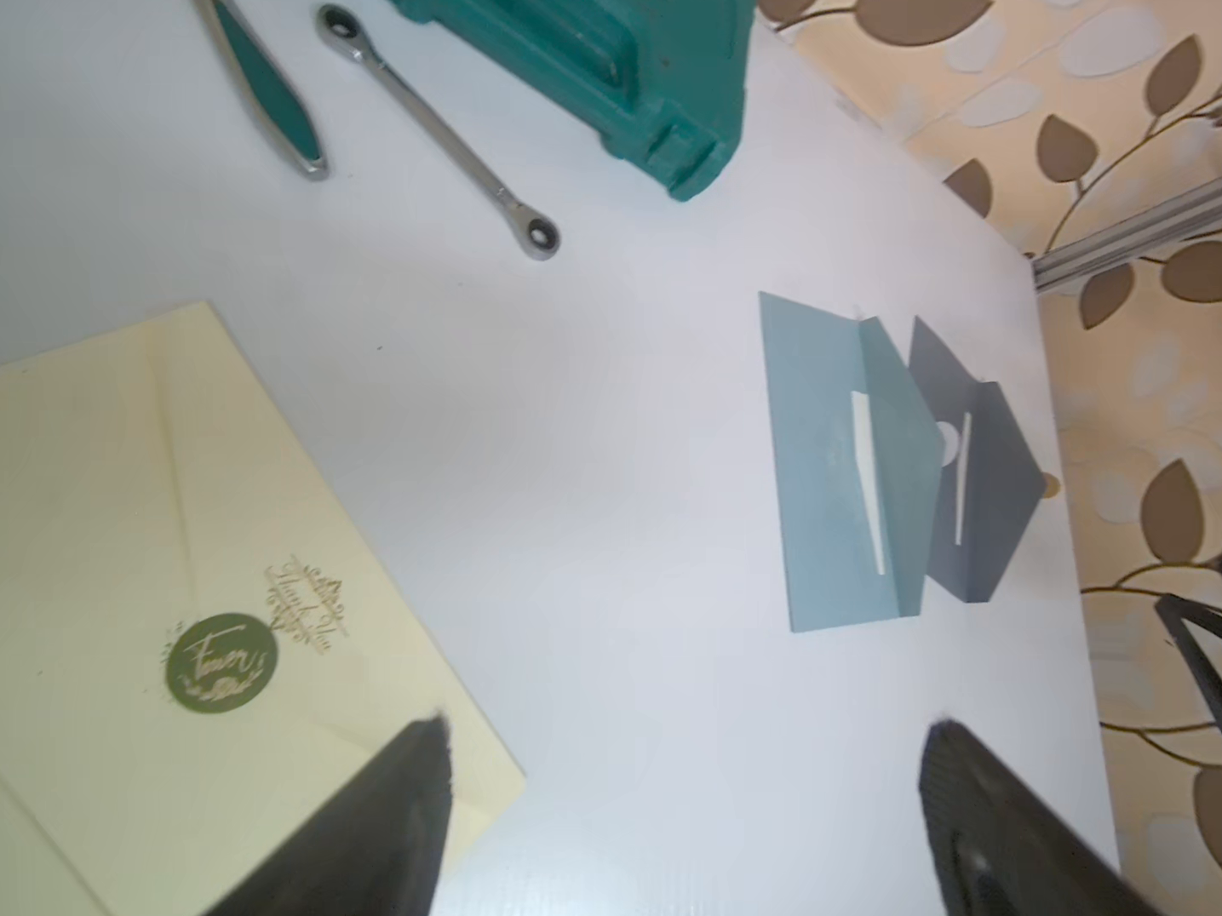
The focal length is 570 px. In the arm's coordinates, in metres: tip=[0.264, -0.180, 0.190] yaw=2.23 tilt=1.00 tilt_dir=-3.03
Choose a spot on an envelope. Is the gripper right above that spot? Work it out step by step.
Envelope: at (141, 609)
Spot straight below the gripper: (405, 689)
Error right in the picture ≈ -0.083 m
Error up in the picture ≈ 0.027 m
Picture right, in the arm's axes = (cos(yaw), sin(yaw)) = (cos(2.23), sin(2.23)) = (-0.612, 0.790)
Picture up, in the arm's axes = (-sin(yaw), cos(yaw)) = (-0.790, -0.612)
Move = error right * picture right + error up * picture up = -0.083 * (-0.612, 0.790) + 0.027 * (-0.790, -0.612) = (0.029, -0.082) m
Goal = tip + move = (0.264, -0.180) + (0.029, -0.082) = (0.293, -0.262) m
Distance to move = sqrt(0.029^2 + (-0.082)^2) = 0.087 m
Lined up (within 0.02 m)? 0.087 >= 0.02, so no
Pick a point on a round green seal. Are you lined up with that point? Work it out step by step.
Round green seal: at (221, 662)
Spot straight below the gripper: (405, 689)
Error right in the picture ≈ -0.060 m
Error up in the picture ≈ 0.011 m
Picture right, in the arm's axes = (cos(yaw), sin(yaw)) = (cos(2.23), sin(2.23)) = (-0.612, 0.790)
Picture up, in the arm's axes = (-sin(yaw), cos(yaw)) = (-0.790, -0.612)
Move = error right * picture right + error up * picture up = -0.060 * (-0.612, 0.790) + 0.011 * (-0.790, -0.612) = (0.028, -0.054) m
Goal = tip + move = (0.264, -0.180) + (0.028, -0.054) = (0.292, -0.234) m
Distance to move = sqrt(0.028^2 + (-0.054)^2) = 0.061 m
Lined up (within 0.02 m)? 0.061 >= 0.02, so no
